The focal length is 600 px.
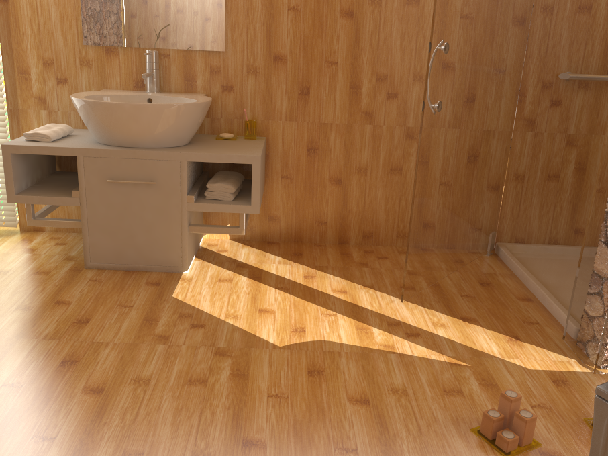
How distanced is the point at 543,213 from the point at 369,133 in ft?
3.44

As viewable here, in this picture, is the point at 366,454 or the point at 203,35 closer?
the point at 366,454

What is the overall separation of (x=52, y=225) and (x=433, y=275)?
1766 mm

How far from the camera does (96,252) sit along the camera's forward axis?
108 inches

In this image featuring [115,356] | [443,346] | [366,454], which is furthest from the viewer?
[443,346]

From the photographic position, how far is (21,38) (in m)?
2.91

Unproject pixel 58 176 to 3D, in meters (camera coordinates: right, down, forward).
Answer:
(-1.25, -0.26, 3.00)

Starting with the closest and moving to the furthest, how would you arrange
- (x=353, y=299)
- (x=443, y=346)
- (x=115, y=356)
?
1. (x=115, y=356)
2. (x=443, y=346)
3. (x=353, y=299)

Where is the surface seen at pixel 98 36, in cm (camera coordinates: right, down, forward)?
(-101, -94, 291)

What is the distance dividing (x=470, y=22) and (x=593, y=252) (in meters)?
1.02

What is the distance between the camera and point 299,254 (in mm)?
3081

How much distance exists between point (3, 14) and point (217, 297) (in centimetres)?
176

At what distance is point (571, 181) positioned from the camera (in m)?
3.18

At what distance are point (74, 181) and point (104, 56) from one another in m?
0.64

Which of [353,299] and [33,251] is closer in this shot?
[353,299]

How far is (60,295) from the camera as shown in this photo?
8.11 feet

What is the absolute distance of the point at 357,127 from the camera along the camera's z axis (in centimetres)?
307

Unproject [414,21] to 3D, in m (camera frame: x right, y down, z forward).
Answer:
(0.54, -1.00, 2.92)

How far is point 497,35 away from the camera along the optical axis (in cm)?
264

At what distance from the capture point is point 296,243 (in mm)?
3245

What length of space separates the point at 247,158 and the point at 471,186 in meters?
1.06

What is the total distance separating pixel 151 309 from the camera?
239 cm

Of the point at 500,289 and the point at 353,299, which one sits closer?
the point at 353,299
